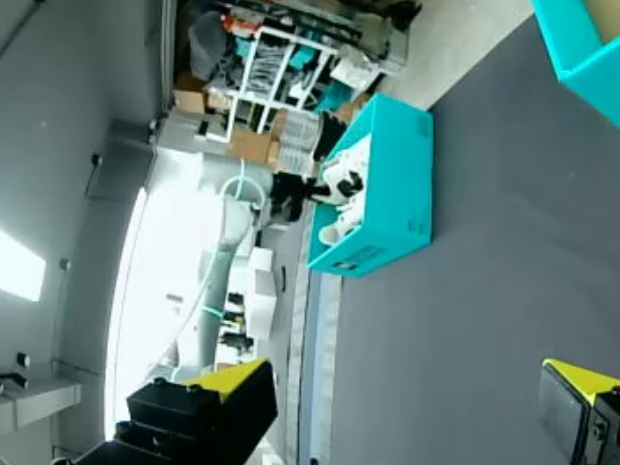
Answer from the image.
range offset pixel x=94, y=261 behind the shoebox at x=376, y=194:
388cm
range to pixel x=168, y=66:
438cm
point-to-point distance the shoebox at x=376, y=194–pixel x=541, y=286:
33cm
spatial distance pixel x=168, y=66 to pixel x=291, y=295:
405cm
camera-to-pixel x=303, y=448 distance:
130cm
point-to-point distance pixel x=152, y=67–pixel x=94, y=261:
261cm
